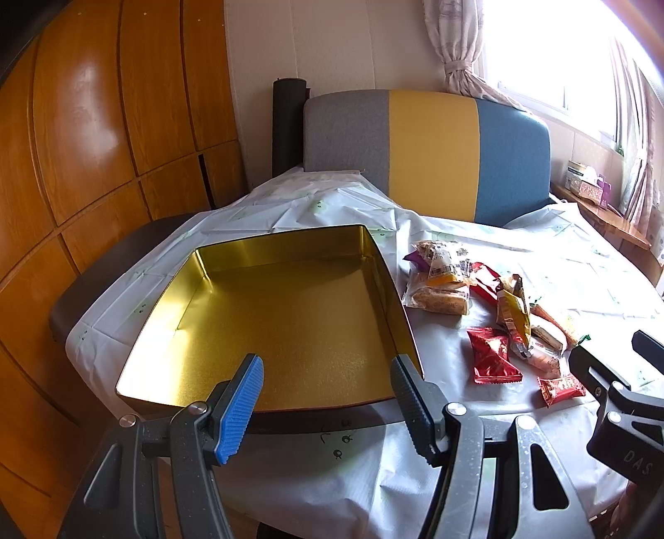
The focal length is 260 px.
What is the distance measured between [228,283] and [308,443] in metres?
0.268

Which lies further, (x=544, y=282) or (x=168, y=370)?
(x=544, y=282)

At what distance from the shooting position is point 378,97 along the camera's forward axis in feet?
2.668

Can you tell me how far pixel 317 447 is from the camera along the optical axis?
0.580ft

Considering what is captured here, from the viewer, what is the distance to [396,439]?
0.579 ft

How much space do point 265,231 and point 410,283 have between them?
30.8 centimetres

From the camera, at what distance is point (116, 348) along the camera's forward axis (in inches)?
10.75

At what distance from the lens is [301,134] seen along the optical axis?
3.382 ft

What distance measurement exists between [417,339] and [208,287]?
0.305 meters

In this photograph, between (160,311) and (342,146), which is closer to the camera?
(160,311)

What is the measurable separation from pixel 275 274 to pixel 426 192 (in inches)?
32.11

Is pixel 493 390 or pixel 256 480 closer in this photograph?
pixel 256 480

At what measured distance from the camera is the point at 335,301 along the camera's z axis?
31.4 centimetres

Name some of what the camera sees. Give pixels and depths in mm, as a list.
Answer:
- tabletop (415, 477): 148 mm
- open gold-lined tin (286, 315): 303 mm

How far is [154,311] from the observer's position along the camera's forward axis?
0.255 meters

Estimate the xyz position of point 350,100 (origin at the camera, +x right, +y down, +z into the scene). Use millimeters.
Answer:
(101, -790, 854)

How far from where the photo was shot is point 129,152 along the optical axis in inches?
24.51

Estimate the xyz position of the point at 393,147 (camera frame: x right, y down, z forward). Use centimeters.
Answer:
(26.8, -56.5, 87.8)
